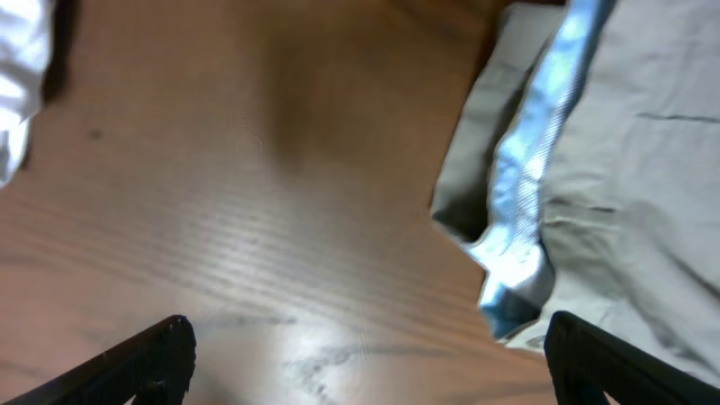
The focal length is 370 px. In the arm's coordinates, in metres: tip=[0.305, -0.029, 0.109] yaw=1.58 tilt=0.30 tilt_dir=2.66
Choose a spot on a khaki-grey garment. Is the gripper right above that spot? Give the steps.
Khaki-grey garment: pixel (631, 209)
Going straight down, the gripper lands at: (330, 221)
Error right in the picture: about 0.197 m
Error up in the picture: about 0.003 m
Picture right, in the arm's axes = (cos(yaw), sin(yaw)) = (cos(1.58), sin(1.58)) = (-0.009, 1.000)
Picture up, in the arm's axes = (-sin(yaw), cos(yaw)) = (-1.000, -0.009)
Move = error right * picture right + error up * picture up = 0.197 * (-0.009, 1.000) + 0.003 * (-1.000, -0.009) = (-0.005, 0.197) m
Goal = tip + move = (0.305, -0.029) + (-0.005, 0.197) = (0.300, 0.168) m
Distance to move = sqrt((-0.005)^2 + 0.197^2) = 0.197 m
Lined up (within 0.02 m)? 0.197 >= 0.02, so no
